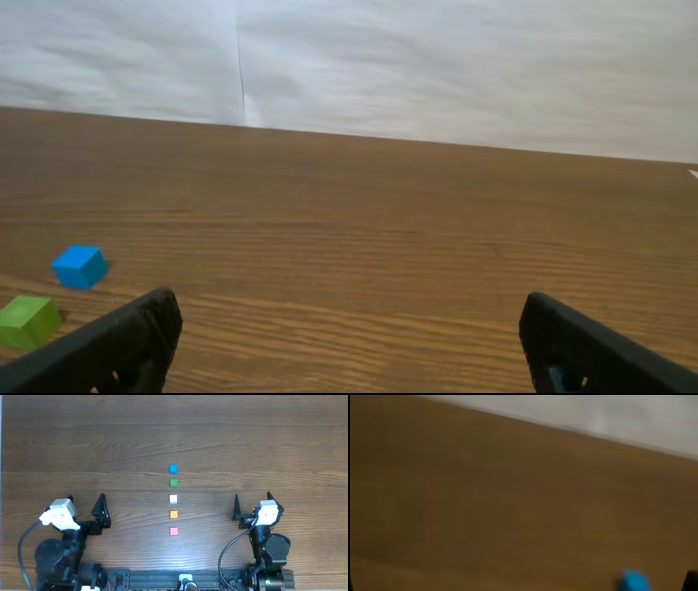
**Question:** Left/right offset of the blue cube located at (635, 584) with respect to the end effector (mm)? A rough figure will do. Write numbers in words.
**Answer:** one hundred thirty-six millimetres to the right

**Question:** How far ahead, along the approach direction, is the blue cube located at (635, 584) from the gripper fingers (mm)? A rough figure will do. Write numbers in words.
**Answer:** two hundred forty-six millimetres

